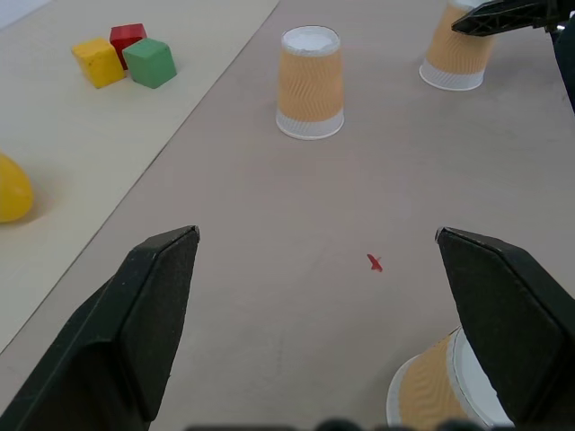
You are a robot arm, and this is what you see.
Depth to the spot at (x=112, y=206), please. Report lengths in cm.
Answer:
31.1 centimeters from the camera.
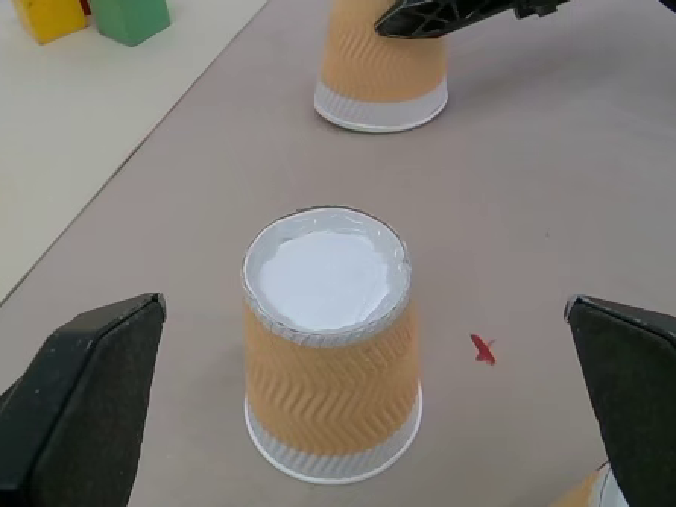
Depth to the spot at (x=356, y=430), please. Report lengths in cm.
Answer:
20.4 centimeters from the camera.
